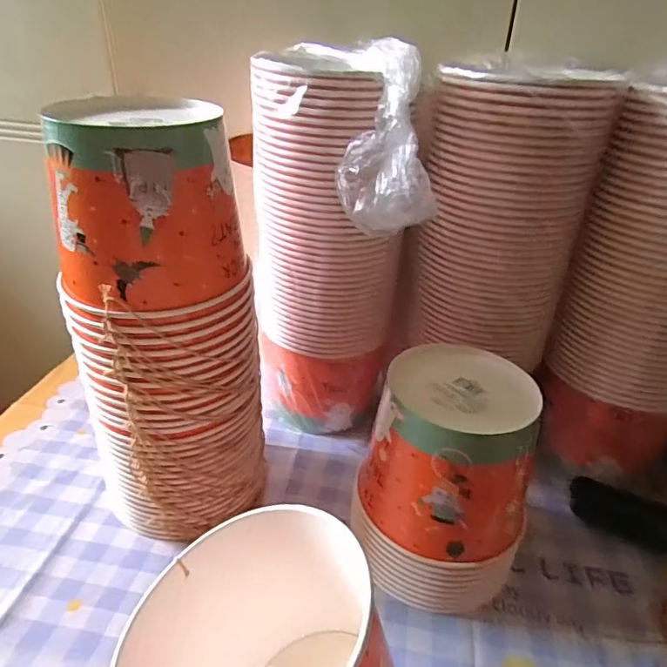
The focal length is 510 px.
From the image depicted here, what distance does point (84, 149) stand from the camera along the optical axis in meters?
0.346

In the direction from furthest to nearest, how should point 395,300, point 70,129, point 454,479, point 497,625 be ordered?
point 395,300 → point 497,625 → point 454,479 → point 70,129

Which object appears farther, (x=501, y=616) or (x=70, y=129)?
(x=501, y=616)

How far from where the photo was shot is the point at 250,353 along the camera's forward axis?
0.480 m

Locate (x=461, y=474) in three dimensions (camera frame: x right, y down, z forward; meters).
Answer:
(0.100, 0.110, 0.395)

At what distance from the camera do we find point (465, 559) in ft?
1.447

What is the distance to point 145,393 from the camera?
42.2 cm

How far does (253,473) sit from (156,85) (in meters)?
0.483

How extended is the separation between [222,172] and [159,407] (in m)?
0.203

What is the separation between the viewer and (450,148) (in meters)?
0.478

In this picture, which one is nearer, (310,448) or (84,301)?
(84,301)

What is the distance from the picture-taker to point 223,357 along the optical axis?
44.5 cm

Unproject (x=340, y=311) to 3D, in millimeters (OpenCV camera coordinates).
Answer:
(7, -25, 561)

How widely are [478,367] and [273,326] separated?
24.7 centimetres

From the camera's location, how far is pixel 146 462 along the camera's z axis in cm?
45.8

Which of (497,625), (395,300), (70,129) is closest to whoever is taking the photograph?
(70,129)

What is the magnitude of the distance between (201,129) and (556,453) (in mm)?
522

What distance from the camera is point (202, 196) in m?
0.382

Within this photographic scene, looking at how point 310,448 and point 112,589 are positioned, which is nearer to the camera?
point 112,589

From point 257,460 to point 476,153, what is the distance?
0.383 m

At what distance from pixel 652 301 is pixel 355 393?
0.335 meters

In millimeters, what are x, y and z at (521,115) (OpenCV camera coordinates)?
(160, -186, 431)

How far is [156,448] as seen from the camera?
1.484 ft
